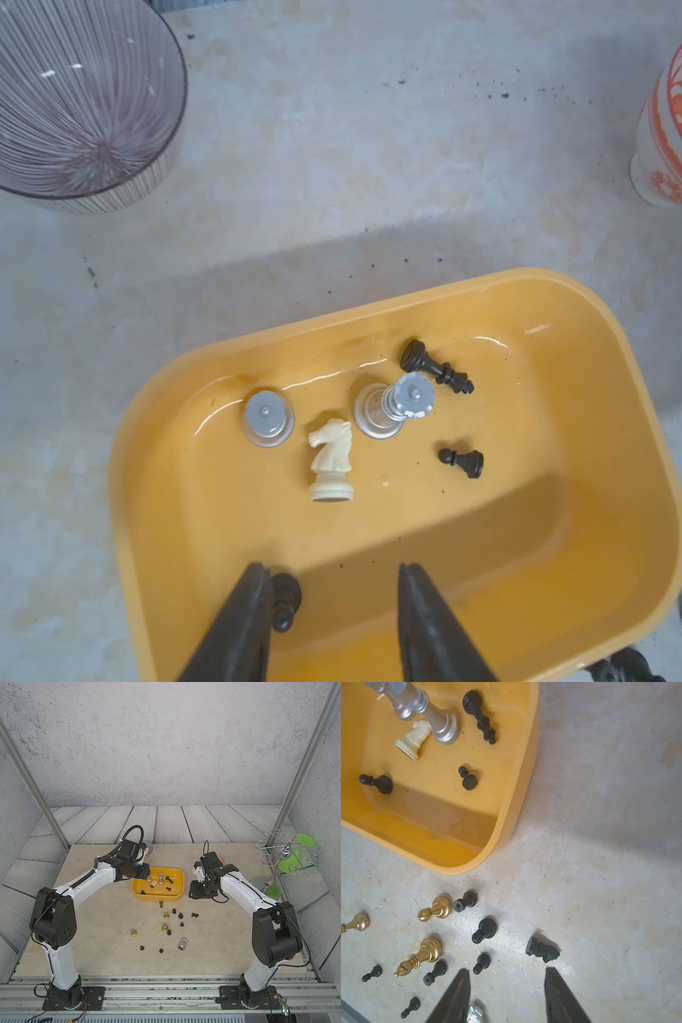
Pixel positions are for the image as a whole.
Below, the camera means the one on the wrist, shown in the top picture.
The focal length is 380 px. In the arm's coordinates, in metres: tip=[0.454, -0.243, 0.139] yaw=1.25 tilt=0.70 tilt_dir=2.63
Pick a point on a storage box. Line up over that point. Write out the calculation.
Storage box: pixel (615, 412)
Where the gripper would land: (289, 503)
Offset right in the picture ≈ 0.161 m
Offset up in the picture ≈ 0.044 m
Picture right, in the arm's axes = (cos(yaw), sin(yaw)) = (cos(1.25), sin(1.25)) = (0.315, 0.949)
Picture up, in the arm's axes = (-sin(yaw), cos(yaw)) = (-0.949, 0.315)
Move = offset right × picture right + offset up × picture up = 0.161 × (0.315, 0.949) + 0.044 × (-0.949, 0.315) = (0.009, 0.167) m
Goal = tip + move = (0.454, -0.243) + (0.009, 0.167) = (0.463, -0.076) m
Length of the move = √(0.009² + 0.167²) = 0.167 m
Lined up already (within 0.02 m)? 0.167 ≥ 0.02, so no
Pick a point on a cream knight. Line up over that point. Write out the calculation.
Cream knight: pixel (332, 457)
Where the gripper would land: (289, 503)
Offset right in the picture ≈ 0.022 m
Offset up in the picture ≈ 0.023 m
Picture right, in the arm's axes = (cos(yaw), sin(yaw)) = (cos(1.25), sin(1.25)) = (0.315, 0.949)
Picture up, in the arm's axes = (-sin(yaw), cos(yaw)) = (-0.949, 0.315)
Move = offset right × picture right + offset up × picture up = 0.022 × (0.315, 0.949) + 0.023 × (-0.949, 0.315) = (-0.015, 0.028) m
Goal = tip + move = (0.454, -0.243) + (-0.015, 0.028) = (0.439, -0.215) m
Length of the move = √((-0.015)² + 0.028²) = 0.032 m
Lined up already (within 0.02 m)? 0.032 ≥ 0.02, so no
